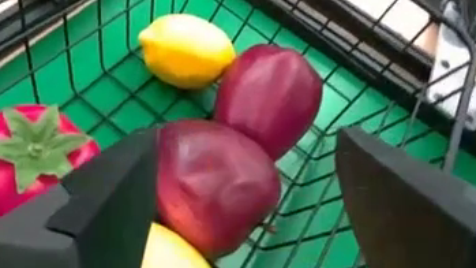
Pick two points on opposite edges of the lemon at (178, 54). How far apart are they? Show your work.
Physical span ≈ 5.2 cm
Edges: (157, 76), (210, 23)
Span in the image = sqrt((210 - 157)^2 + (76 - 23)^2) = 75 px
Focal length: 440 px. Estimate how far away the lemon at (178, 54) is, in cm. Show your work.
Distance from the camera = focal length * physical span / span in the image = 440 * 5.2 / 75 = 30.5 cm
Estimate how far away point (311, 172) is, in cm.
32.1
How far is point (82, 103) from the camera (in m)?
0.29
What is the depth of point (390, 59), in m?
0.42
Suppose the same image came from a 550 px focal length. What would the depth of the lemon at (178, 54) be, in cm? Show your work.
Distance from the camera = focal length * physical span / span in the image = 550 * 5.2 / 75 = 38.1 cm
